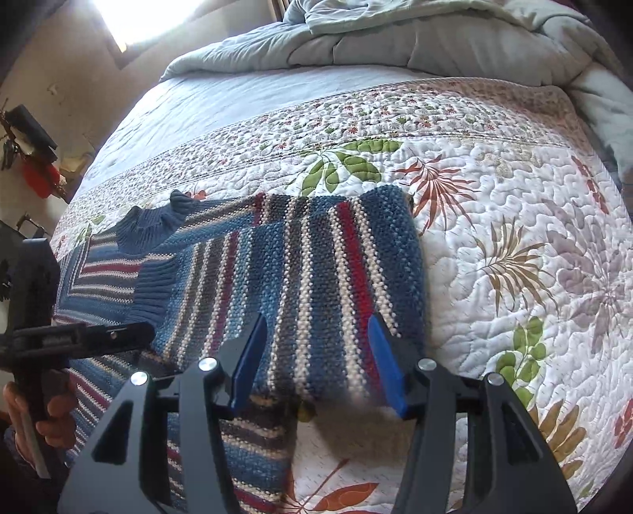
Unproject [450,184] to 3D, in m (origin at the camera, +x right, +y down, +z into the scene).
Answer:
(0.137, -0.078, 0.216)

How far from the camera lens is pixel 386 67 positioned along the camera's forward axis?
0.387 m

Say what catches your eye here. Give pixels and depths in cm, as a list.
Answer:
- floral quilt [513, 245]: 17.0 cm

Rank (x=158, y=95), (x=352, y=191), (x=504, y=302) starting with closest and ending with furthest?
(x=504, y=302)
(x=352, y=191)
(x=158, y=95)

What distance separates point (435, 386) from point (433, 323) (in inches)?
4.46

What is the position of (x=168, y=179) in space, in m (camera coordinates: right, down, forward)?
(-0.280, -0.150, 0.376)

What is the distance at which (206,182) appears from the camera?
32.9cm

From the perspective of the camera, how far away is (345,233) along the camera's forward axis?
0.182 meters

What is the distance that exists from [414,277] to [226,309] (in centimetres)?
14.6

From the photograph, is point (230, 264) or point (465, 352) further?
point (230, 264)

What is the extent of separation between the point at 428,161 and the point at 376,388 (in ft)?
0.762

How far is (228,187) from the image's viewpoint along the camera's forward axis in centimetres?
30.5

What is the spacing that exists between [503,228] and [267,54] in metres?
0.726

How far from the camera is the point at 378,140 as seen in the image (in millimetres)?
269

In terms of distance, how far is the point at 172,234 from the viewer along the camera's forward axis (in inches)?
10.75

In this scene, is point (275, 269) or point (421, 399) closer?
point (421, 399)

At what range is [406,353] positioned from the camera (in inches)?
3.27

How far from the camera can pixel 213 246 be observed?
0.225 metres
